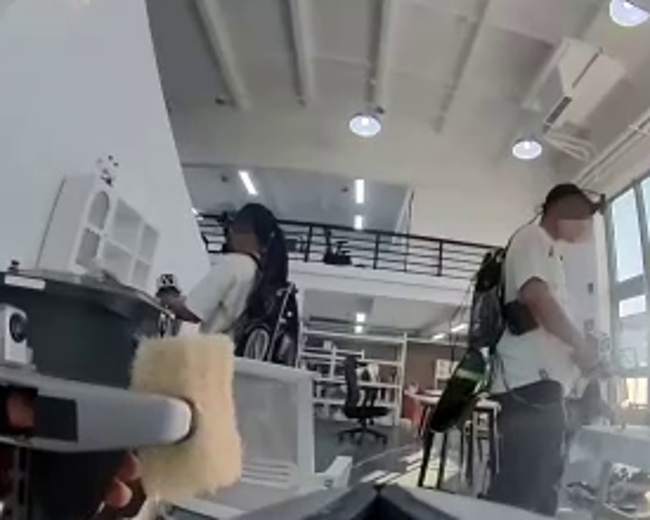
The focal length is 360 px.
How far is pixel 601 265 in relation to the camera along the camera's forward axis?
493.3cm

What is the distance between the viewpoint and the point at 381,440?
4.033m

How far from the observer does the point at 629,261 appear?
439.0cm

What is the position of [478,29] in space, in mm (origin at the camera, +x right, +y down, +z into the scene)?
(2023, -3316, 4307)

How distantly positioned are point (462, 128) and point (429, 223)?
1.893 m

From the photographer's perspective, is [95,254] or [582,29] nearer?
[95,254]

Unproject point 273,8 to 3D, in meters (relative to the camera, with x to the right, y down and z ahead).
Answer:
(-0.859, -3.724, 4.819)

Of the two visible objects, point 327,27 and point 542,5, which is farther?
point 327,27

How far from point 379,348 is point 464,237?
2.629 metres

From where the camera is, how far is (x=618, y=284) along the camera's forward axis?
4618mm

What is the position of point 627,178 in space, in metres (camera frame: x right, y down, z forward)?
(4.721, -1.464, 4.405)

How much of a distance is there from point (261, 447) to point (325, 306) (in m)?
5.538

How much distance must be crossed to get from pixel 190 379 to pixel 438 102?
6732mm

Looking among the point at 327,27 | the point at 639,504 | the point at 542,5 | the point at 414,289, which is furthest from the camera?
the point at 414,289

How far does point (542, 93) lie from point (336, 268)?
4.493m

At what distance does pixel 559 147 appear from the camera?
5273mm

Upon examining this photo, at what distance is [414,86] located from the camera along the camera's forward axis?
5714mm

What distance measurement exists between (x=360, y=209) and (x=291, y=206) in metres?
1.348

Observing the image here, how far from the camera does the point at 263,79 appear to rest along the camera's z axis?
239.12 inches

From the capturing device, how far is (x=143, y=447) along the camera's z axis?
16.3cm

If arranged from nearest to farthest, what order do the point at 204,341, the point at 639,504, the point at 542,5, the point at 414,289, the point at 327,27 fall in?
the point at 204,341, the point at 639,504, the point at 542,5, the point at 327,27, the point at 414,289

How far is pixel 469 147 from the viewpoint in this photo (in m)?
6.205

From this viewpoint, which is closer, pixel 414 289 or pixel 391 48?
pixel 391 48
